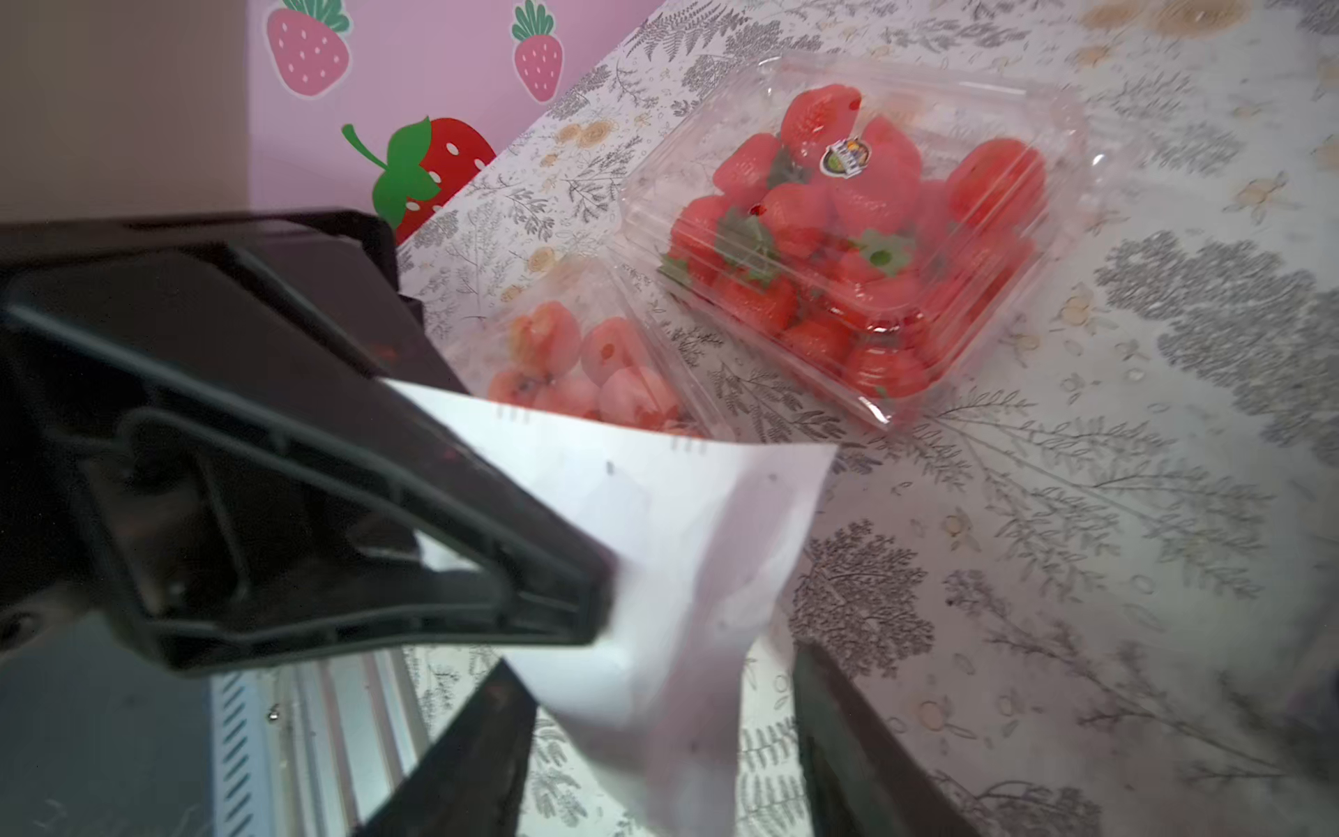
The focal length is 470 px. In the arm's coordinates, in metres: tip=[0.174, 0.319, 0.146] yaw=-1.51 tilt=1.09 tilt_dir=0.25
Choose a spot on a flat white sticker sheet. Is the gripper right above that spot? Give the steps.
Flat white sticker sheet: pixel (688, 522)
Where the gripper would land: (664, 677)
Error right in the picture ≈ 0.019 m
Error up in the picture ≈ 0.012 m
Picture right, in the arm's axes = (cos(yaw), sin(yaw)) = (cos(-1.51), sin(-1.51)) = (0.061, -0.998)
Picture up, in the arm's axes = (-sin(yaw), cos(yaw)) = (0.998, 0.061)
Move = error right × picture right + error up × picture up = 0.019 × (0.061, -0.998) + 0.012 × (0.998, 0.061) = (0.013, -0.018) m
New position = tip + move = (0.174, 0.319) + (0.013, -0.018) = (0.187, 0.301) m
Length of the move = √(0.013² + (-0.018)²) = 0.022 m
Lined up (within 0.02 m)? 0.022 ≥ 0.02, so no
